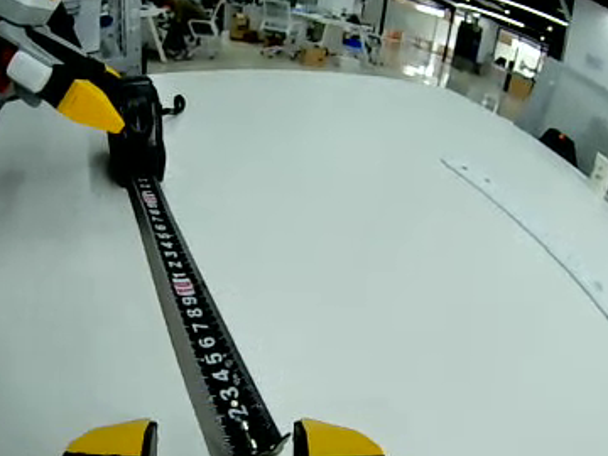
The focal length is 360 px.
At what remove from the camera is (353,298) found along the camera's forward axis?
22.0cm

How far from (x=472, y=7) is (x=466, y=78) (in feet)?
4.709

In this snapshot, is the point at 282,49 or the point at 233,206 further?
the point at 282,49

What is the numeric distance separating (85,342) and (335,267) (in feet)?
0.530

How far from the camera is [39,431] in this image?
10.6 centimetres

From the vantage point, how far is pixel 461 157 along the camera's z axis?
0.484 m

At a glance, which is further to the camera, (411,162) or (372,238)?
(411,162)

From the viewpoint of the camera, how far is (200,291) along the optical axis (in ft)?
0.612

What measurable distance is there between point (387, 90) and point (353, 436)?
29.38 inches

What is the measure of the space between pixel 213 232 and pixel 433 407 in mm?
180

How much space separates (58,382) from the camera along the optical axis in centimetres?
12.8

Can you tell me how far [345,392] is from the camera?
166mm

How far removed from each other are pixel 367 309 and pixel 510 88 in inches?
234.59

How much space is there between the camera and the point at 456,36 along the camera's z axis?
4.944 meters

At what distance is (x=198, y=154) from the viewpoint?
329 millimetres

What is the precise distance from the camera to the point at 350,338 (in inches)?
7.66

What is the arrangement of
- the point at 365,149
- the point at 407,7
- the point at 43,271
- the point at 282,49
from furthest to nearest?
the point at 407,7 → the point at 282,49 → the point at 365,149 → the point at 43,271

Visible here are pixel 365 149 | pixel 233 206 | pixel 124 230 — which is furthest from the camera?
pixel 365 149

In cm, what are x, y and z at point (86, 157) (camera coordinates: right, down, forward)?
(-21.5, -7.5, 30.9)

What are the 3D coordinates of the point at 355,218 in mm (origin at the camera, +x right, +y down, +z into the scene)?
(42, -8, 292)

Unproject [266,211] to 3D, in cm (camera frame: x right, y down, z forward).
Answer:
(-2.9, -1.2, 27.3)

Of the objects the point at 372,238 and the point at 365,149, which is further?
the point at 365,149

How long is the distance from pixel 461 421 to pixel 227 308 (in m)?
0.149
